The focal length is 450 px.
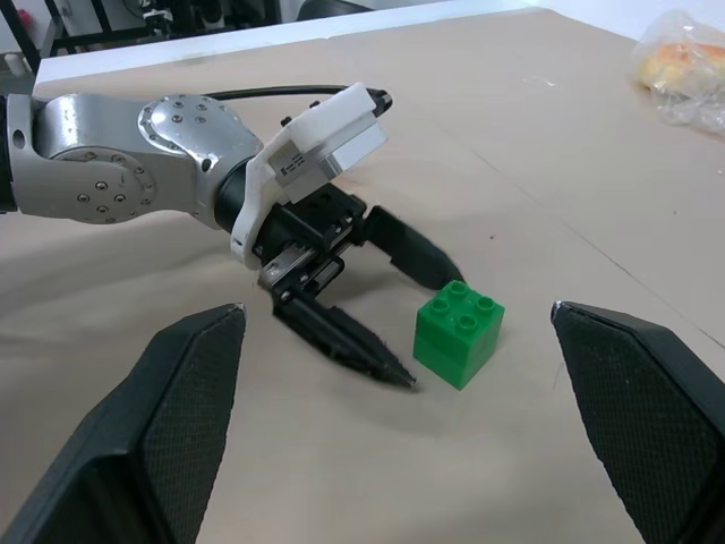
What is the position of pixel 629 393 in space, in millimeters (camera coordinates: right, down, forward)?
(45, 20, 74)

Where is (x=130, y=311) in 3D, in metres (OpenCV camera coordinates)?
(-0.134, 0.023, 0.266)

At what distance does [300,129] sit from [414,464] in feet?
0.48

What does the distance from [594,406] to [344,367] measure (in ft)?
0.51

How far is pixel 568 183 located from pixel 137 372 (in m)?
0.35

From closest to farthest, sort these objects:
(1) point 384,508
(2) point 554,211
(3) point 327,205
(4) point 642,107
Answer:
1. (1) point 384,508
2. (3) point 327,205
3. (2) point 554,211
4. (4) point 642,107

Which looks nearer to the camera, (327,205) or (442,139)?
(327,205)

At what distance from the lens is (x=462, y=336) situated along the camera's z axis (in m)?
0.20

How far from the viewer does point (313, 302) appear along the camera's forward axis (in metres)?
0.21

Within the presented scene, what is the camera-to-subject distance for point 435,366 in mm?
222

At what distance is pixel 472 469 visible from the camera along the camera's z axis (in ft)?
0.61

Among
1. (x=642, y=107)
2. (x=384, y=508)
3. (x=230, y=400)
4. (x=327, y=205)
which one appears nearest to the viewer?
(x=230, y=400)

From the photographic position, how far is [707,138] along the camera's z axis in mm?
395

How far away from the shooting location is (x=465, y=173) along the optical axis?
36.4 cm

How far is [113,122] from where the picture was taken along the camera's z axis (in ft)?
0.72

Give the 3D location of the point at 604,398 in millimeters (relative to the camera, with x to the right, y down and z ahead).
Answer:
(45, 23, 82)

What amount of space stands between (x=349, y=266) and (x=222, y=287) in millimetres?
79

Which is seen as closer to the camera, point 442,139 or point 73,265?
point 73,265

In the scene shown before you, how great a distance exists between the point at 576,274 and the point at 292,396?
0.18 m

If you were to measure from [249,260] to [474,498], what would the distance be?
5.93 inches

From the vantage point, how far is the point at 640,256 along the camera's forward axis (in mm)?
281

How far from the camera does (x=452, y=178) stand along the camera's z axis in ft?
1.18

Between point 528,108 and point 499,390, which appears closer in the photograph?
point 499,390
